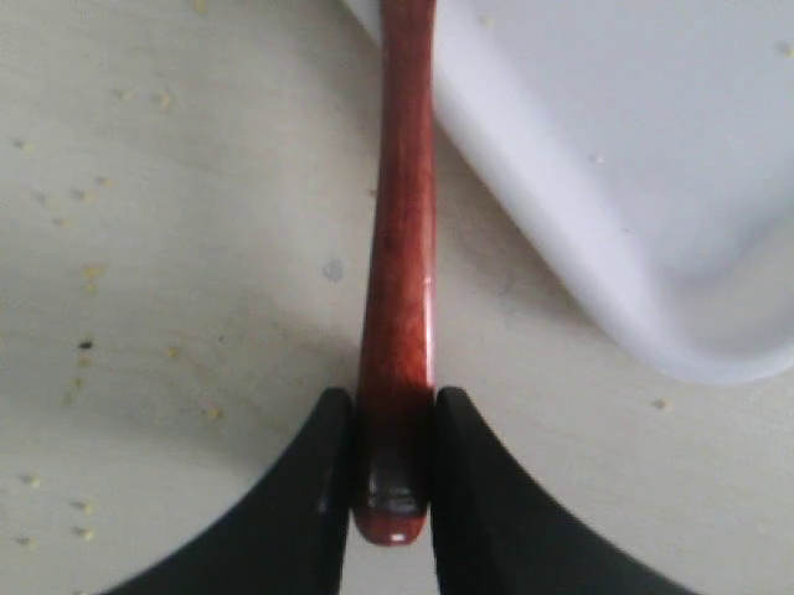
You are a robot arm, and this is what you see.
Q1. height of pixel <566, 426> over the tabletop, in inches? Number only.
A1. 0.0

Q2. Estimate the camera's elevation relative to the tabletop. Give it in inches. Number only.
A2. 4.8

